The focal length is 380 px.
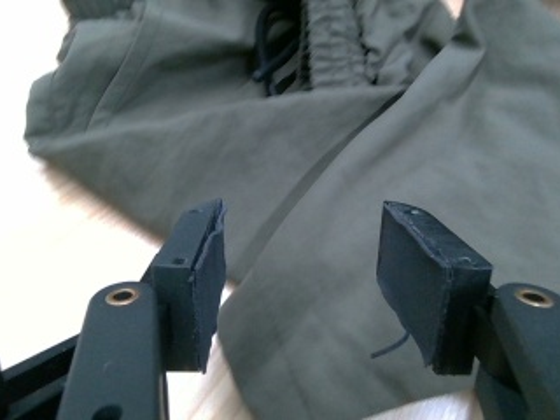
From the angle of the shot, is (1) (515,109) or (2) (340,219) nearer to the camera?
(2) (340,219)

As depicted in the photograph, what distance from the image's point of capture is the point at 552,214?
0.163 m

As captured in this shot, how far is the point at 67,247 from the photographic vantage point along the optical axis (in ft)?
0.505

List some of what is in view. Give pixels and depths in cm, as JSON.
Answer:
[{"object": "dark drawstring", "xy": [272, 53], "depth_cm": 20.0}]

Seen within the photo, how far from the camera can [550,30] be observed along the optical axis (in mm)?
188

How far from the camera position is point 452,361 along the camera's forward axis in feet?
0.243

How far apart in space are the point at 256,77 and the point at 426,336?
0.523 feet

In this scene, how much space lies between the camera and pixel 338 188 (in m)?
0.158

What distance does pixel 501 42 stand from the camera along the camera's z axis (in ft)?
0.630

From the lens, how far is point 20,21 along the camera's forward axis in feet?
0.695

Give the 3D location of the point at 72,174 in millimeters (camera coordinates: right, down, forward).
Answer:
(-89, -15, 159)

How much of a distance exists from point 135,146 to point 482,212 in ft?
0.479

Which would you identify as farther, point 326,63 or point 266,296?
point 326,63

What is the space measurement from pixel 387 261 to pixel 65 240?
0.431 ft

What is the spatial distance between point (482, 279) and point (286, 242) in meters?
0.084

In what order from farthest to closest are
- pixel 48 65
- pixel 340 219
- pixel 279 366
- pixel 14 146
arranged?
1. pixel 48 65
2. pixel 14 146
3. pixel 340 219
4. pixel 279 366

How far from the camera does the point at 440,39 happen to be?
0.216 meters

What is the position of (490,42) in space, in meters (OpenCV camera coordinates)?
(0.106, -0.084, 0.193)
